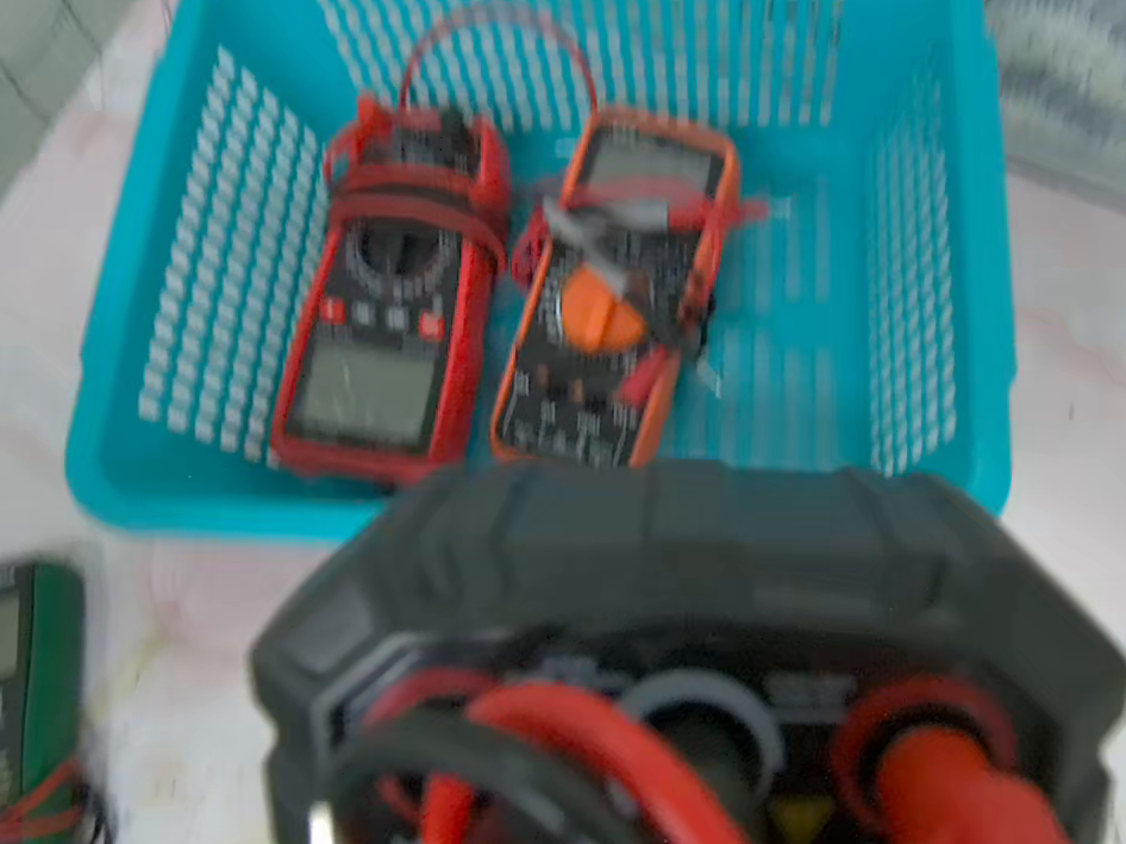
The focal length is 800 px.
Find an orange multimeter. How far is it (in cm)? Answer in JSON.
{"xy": [619, 251], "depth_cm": 36.4}
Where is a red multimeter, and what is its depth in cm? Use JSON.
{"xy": [381, 380], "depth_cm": 35.8}
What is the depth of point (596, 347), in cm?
36.2
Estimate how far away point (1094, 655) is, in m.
0.068
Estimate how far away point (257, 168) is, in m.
0.386
